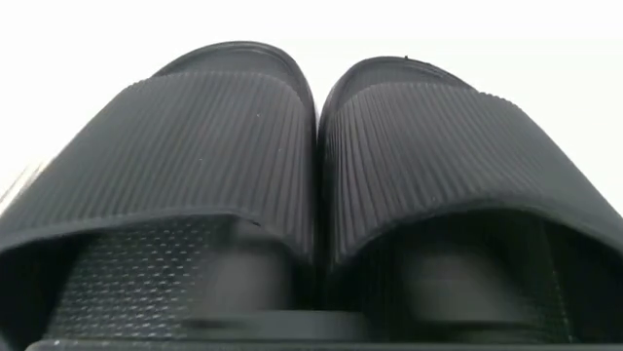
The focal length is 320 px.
The camera sees pixel x=307, y=54 at a depth of 25.5 cm.
The direct distance between pixel x=307, y=54 and pixel x=416, y=51 works out to 9.4 cm.
The depth of pixel x=416, y=51 is 26.9 cm.
